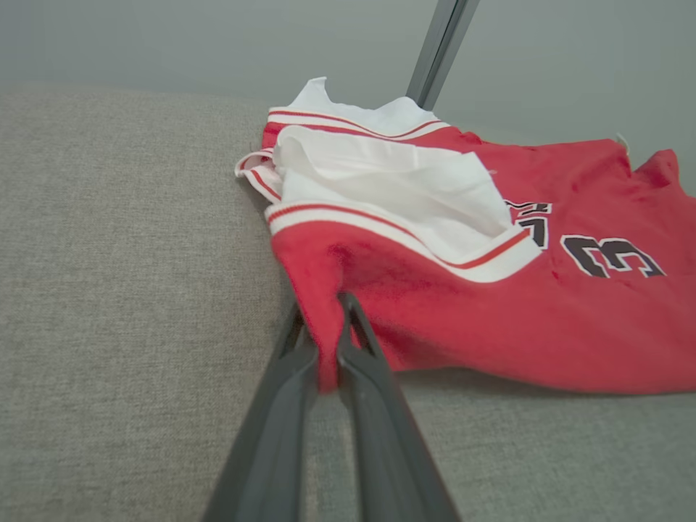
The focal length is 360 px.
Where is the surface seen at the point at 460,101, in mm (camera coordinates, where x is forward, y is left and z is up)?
(646, -202, 288)

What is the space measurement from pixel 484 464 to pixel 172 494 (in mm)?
115

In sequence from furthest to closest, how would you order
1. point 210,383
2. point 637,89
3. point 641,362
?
point 637,89, point 641,362, point 210,383

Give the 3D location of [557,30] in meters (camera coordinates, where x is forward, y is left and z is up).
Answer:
(0.568, -0.338, 0.372)

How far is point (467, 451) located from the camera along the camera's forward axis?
14.5 centimetres

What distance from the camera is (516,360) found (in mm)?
149

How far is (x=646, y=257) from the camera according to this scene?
0.248m

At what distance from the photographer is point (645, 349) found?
18.1cm

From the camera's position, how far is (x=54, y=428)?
0.389ft

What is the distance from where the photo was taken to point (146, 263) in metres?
0.167

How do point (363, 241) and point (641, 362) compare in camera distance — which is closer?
point (363, 241)

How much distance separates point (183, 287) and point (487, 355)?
0.133 m

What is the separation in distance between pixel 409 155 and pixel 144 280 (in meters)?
0.139

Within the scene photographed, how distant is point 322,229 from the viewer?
0.357 ft

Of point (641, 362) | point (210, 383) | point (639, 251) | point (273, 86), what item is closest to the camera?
point (210, 383)

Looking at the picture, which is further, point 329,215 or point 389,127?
point 389,127

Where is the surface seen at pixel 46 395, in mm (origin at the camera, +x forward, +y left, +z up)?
(124, 109, -49)

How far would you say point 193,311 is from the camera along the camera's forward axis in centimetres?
15.6

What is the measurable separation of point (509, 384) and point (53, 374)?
18.8 cm

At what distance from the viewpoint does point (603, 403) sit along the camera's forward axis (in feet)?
0.567

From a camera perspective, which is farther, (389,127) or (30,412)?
(389,127)

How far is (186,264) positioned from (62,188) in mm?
92

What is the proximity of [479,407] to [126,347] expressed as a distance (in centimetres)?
14.8
